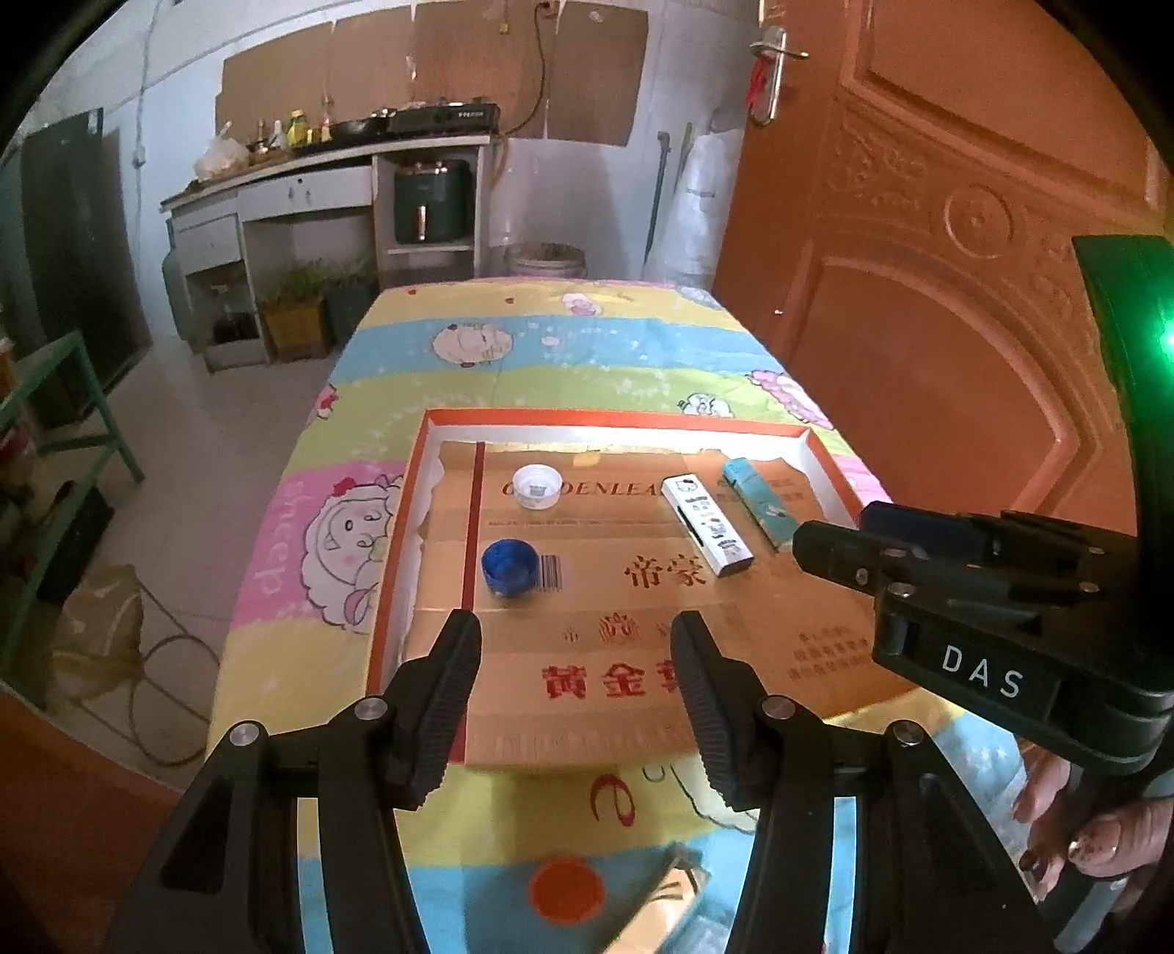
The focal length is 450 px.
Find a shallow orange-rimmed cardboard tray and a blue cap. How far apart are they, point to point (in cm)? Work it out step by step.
Shallow orange-rimmed cardboard tray: pixel (577, 680), depth ≈ 20.2 cm
Blue cap: pixel (507, 561), depth ≈ 24.1 cm
Offset in the image plane ≈ 6.4 cm
Depth offset = 24.1 - 20.2 = 3.9 cm
Distance = √(offset in the image plane² + depth offset²) = √(6.4² + 3.9²) = 7.5 cm
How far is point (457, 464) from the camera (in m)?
0.304
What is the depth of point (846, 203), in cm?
43.9
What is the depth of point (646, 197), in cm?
156.1
